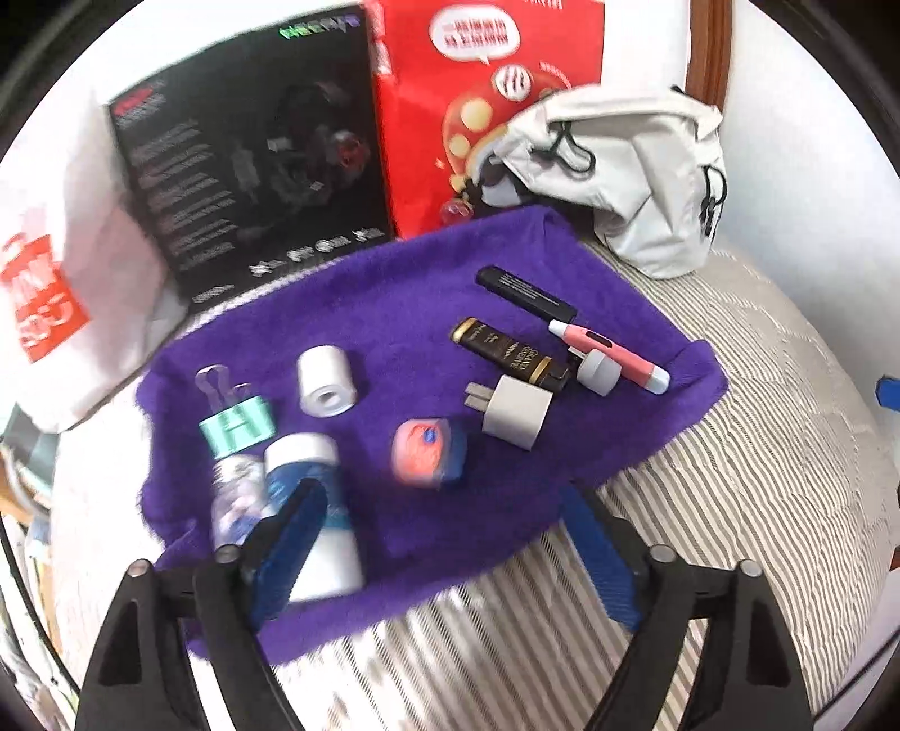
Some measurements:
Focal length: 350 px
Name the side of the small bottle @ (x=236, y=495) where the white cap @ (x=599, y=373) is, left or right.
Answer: right
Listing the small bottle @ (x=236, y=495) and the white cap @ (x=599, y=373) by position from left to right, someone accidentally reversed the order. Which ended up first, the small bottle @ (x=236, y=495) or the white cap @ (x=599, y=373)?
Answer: the white cap
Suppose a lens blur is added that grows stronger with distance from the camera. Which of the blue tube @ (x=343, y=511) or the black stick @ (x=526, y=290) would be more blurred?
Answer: the black stick
